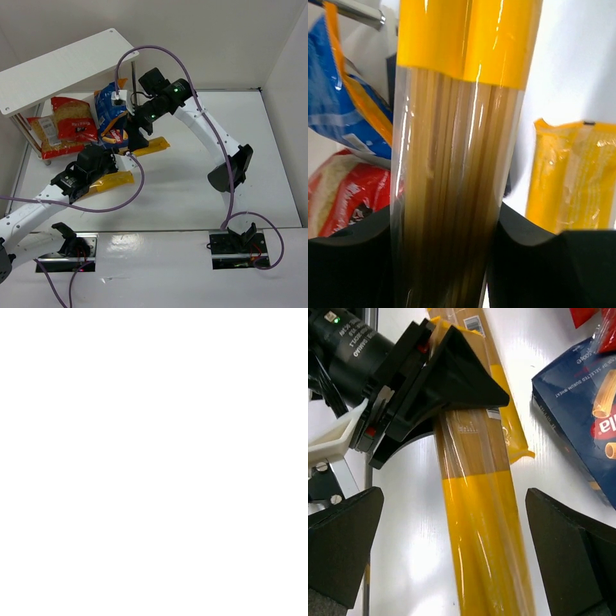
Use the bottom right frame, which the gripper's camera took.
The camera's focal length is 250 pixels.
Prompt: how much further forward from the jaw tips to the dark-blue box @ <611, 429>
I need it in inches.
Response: 5.4 in

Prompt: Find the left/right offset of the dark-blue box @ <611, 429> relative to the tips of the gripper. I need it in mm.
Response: 180 mm to the right

